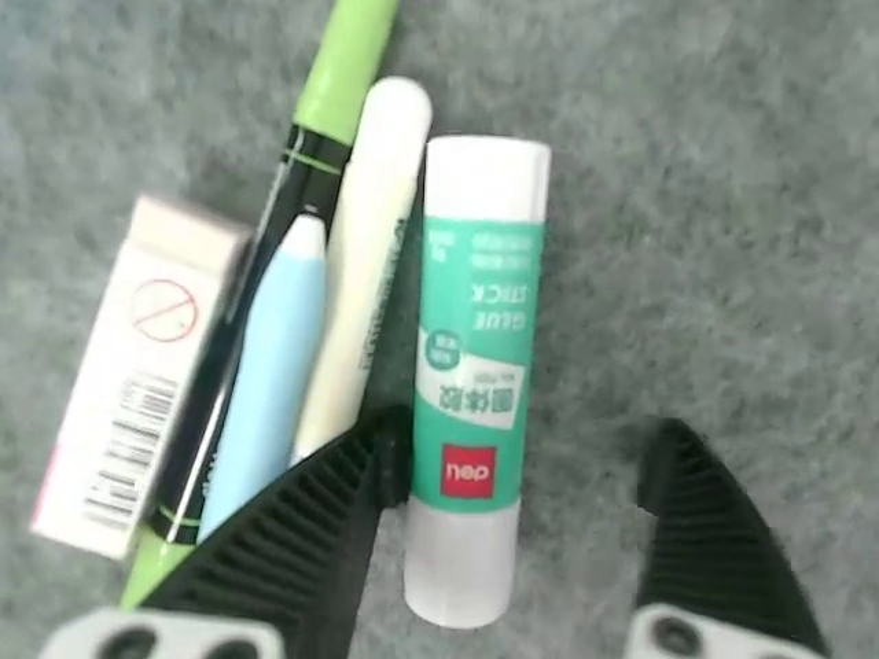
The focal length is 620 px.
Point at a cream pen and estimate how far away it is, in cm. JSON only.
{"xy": [364, 261], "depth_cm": 10.9}
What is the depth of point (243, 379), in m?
0.106
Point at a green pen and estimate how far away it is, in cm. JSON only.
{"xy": [309, 153], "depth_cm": 10.6}
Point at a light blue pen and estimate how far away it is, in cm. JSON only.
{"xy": [267, 371], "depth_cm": 10.4}
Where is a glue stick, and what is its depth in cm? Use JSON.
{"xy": [474, 413], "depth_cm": 10.8}
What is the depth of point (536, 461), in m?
0.126
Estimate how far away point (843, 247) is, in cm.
12.4
